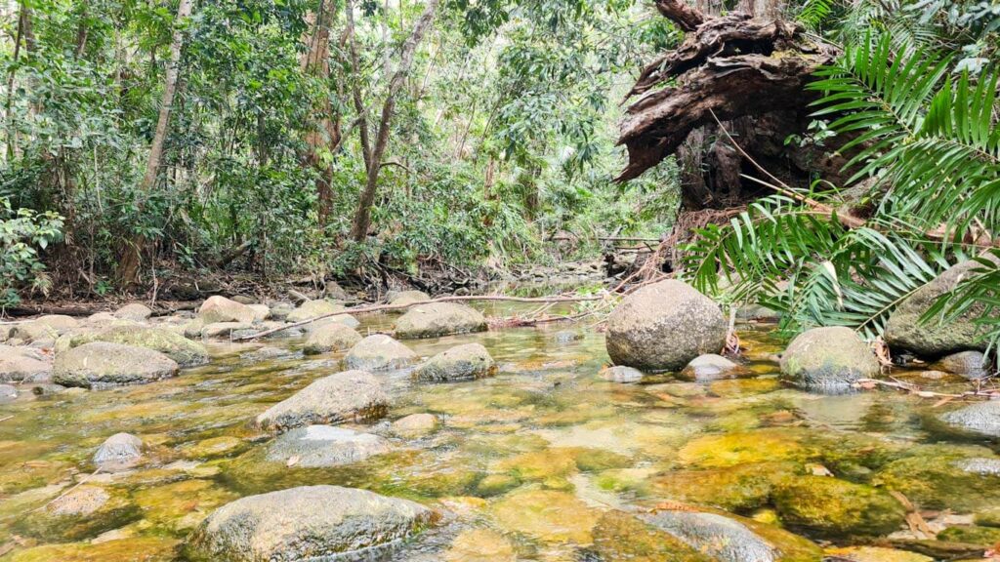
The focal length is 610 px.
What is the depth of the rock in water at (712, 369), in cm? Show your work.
Endpoints: (681, 370), (738, 365)
Real size ~ 34.5 cm
Size in the image = sqrt((738 - 681)**2 + (370 - 365)**2) = 57 px
Depth = focal length * real size / size in the image = 610 * 34.5 / 57 = 369.2 cm
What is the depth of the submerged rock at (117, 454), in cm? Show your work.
Endpoints: (94, 452), (143, 452)
Real size ~ 21.3 cm
Size in the image = 143 - 94 = 49 px
Depth = focal length * real size / size in the image = 610 * 21.3 / 49 = 265.2 cm
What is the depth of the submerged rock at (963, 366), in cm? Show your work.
Endpoints: (937, 365), (987, 365)
Real size ~ 26.3 cm
Size in the image = 987 - 937 = 50 px
Depth = focal length * real size / size in the image = 610 * 26.3 / 50 = 320.9 cm
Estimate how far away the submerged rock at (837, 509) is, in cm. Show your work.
Endpoints: (769, 497), (904, 517)
Real size ~ 39.8 cm
Size in the image = sqrt((904 - 769)**2 + (517 - 497)**2) = 136 px
Depth = focal length * real size / size in the image = 610 * 39.8 / 136 = 178.5 cm
